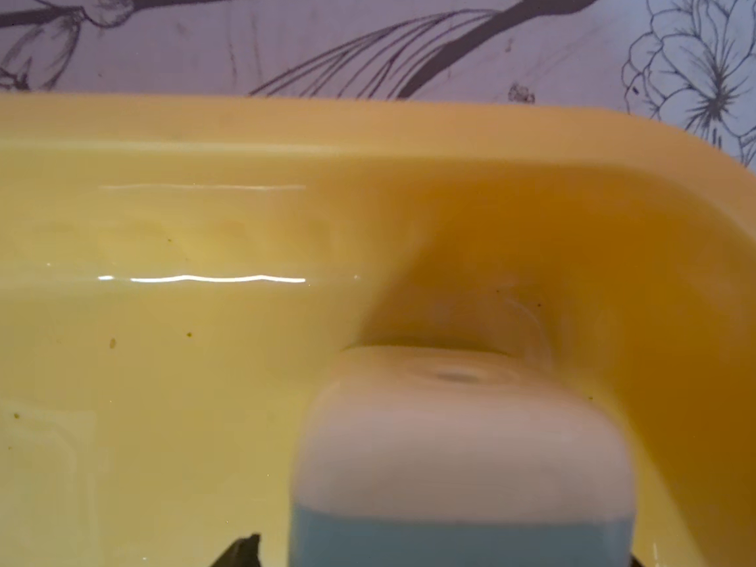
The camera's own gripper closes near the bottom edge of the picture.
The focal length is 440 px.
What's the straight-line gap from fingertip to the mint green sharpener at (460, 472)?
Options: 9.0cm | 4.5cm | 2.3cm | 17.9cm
4.5cm

